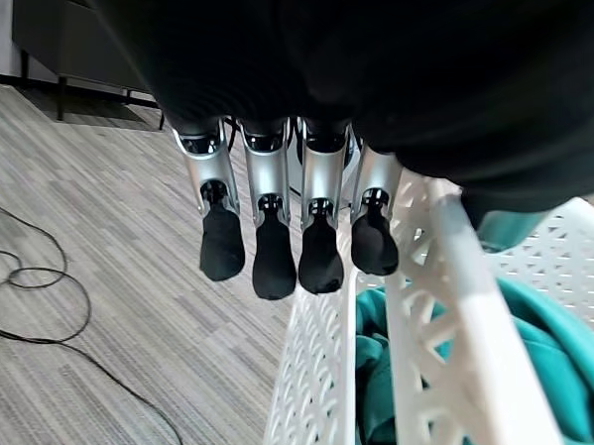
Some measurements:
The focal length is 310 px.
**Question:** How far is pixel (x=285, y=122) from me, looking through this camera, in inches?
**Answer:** About 4.1 in

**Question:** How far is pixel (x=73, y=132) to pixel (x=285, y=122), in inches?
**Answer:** About 64.7 in

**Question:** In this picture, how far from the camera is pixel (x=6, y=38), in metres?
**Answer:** About 1.570 m

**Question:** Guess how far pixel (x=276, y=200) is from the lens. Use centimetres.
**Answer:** About 12.1 cm

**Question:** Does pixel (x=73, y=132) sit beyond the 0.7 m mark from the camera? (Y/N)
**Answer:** Y

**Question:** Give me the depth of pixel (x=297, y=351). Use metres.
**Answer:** About 0.185 m

